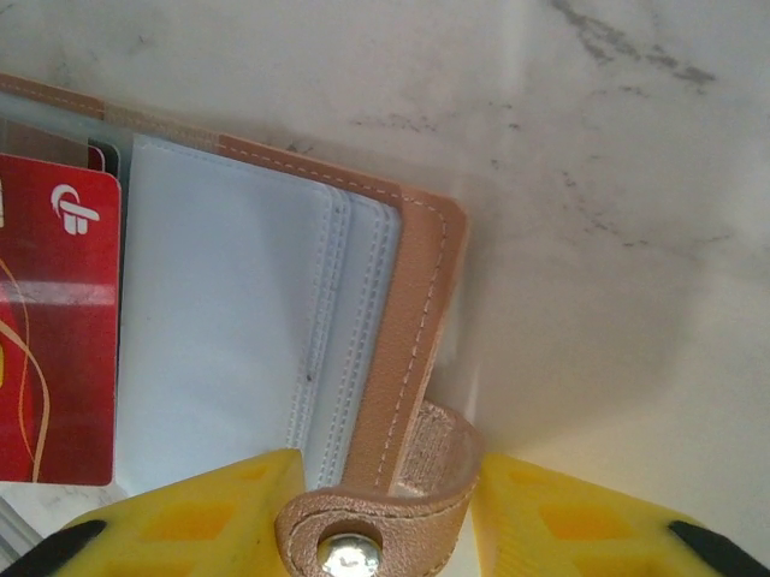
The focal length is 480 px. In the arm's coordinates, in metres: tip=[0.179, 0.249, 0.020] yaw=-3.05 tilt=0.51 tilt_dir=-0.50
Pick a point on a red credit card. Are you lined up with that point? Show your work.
Red credit card: at (60, 216)
Spot straight below the gripper: (387, 475)
Gap right in the picture ≈ -0.071 m
Gap up in the picture ≈ 0.051 m
Picture right, in the arm's axes = (cos(yaw), sin(yaw)) = (cos(-3.05), sin(-3.05)) = (-0.996, -0.091)
Picture up, in the arm's axes = (-sin(yaw), cos(yaw)) = (0.091, -0.996)
Move = gap right × picture right + gap up × picture up = -0.071 × (-0.996, -0.091) + 0.051 × (0.091, -0.996) = (0.075, -0.044) m
Goal = tip + move = (0.179, 0.249) + (0.075, -0.044) = (0.254, 0.205) m
Length of the move = √(0.075² + (-0.044)²) = 0.087 m
Lined up (within 0.02 m)? 0.087 ≥ 0.02, so no
